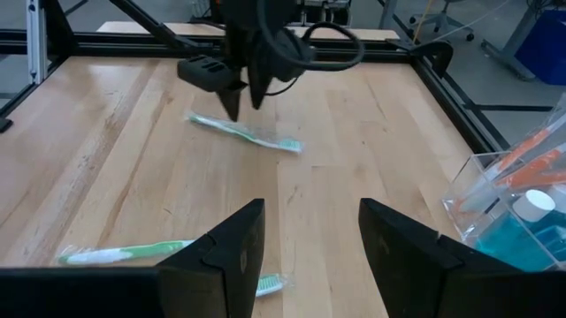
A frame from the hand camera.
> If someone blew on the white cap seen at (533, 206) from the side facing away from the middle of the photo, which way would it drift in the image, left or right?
left
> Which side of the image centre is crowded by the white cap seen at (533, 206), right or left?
right
